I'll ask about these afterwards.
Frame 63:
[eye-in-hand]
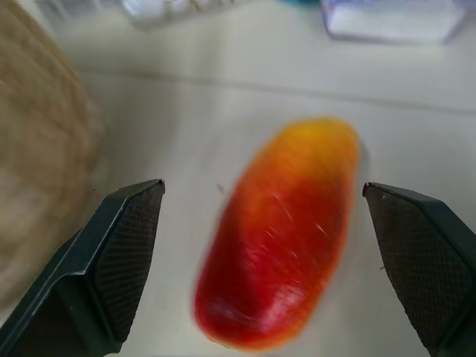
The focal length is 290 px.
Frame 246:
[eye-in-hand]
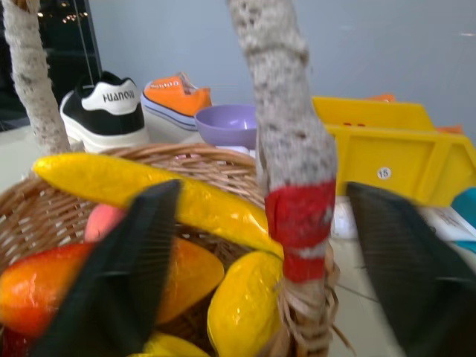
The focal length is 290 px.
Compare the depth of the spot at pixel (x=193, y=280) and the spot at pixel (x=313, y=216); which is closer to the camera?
the spot at pixel (x=313, y=216)
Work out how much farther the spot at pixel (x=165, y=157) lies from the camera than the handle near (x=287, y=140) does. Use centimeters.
about 15.1 cm
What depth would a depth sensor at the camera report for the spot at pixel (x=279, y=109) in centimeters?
about 7.6 cm
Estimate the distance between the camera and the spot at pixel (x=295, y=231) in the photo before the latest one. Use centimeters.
about 11.4 cm
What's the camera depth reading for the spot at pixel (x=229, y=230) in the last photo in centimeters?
about 18.6 cm
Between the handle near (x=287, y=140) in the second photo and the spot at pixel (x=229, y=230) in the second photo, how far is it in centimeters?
about 11.8 cm
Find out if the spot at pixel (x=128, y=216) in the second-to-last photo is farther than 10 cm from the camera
no
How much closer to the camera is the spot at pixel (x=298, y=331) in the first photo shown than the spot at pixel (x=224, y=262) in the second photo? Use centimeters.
9.4 cm
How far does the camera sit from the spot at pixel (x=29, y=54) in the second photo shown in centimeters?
about 15.8 cm
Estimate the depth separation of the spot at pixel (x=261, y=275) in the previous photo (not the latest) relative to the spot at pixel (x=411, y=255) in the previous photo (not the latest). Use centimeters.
about 3.3 cm
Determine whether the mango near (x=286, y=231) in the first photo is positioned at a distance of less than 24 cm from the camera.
yes
